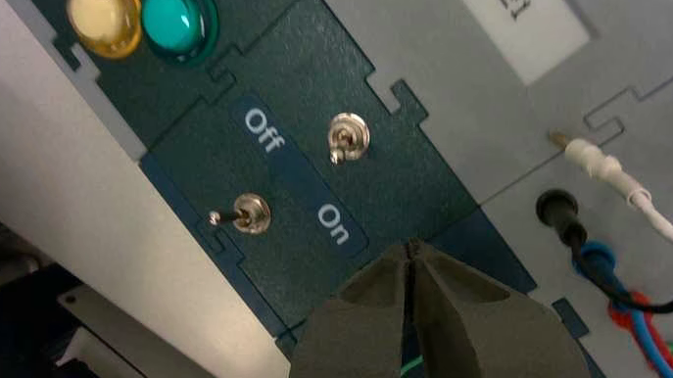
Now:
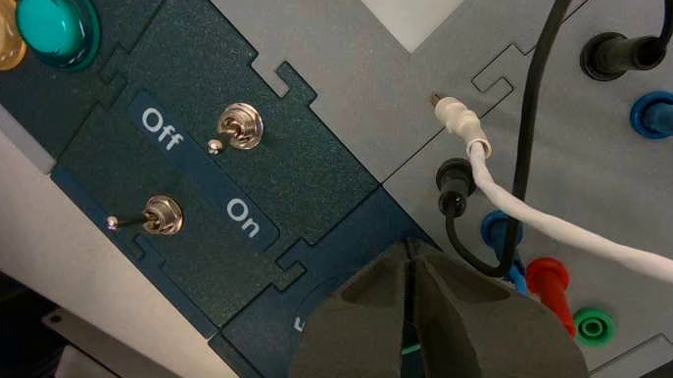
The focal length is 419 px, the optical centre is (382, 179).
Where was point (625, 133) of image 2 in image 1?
out of view
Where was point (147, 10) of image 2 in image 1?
[269, 16]
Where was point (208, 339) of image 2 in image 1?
[275, 338]
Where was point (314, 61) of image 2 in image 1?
[431, 83]
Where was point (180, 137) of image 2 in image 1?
[282, 140]
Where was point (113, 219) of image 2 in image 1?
[215, 215]
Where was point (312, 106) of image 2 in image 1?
[422, 125]
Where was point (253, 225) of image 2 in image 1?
[342, 232]
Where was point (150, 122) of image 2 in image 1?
[253, 123]
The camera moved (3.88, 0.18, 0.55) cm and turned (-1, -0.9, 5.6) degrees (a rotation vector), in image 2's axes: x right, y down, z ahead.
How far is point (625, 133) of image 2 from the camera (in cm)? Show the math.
Same point in image 1: out of view, so can't triangulate
Depth by eye ≈ 12.6 cm
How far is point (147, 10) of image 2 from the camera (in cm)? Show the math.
Same point in image 1: (269, 16)
Lens distortion: small
Without the rotation = (269, 16) rotated by (1, 0.9, -5.6) degrees = (260, 20)
Disparity in x = 260 − 147 = 113 px
Pixels from centre = 260 − 382 = -122 px
Depth = (focal length × move right − pixels from centre × move ahead) / disparity = (419 × 3.88 − (-122) × 0.55) / 113 = (1625.72 − (-67.1)) / 113 = 1692.82 / 113 = 15.0 cm
